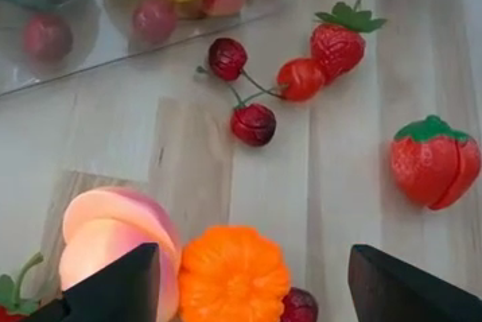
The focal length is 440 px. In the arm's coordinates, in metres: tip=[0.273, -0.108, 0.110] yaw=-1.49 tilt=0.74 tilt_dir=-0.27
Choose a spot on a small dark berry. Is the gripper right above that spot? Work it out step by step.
Small dark berry: pixel (298, 313)
Where the gripper would land: (187, 292)
Error right in the picture: about 0.056 m
Error up in the picture: about -0.007 m
Picture right, in the arm's axes = (cos(yaw), sin(yaw)) = (cos(-1.49), sin(-1.49)) = (0.081, -0.997)
Picture up, in the arm's axes = (-sin(yaw), cos(yaw)) = (0.997, 0.081)
Move = error right * picture right + error up * picture up = 0.056 * (0.081, -0.997) + (-0.007) * (0.997, 0.081) = (-0.002, -0.056) m
New position = tip + move = (0.273, -0.108) + (-0.002, -0.056) = (0.271, -0.164) m
Distance to move = sqrt((-0.002)^2 + (-0.056)^2) = 0.056 m
Lined up (within 0.02 m)? 0.056 >= 0.02, so no
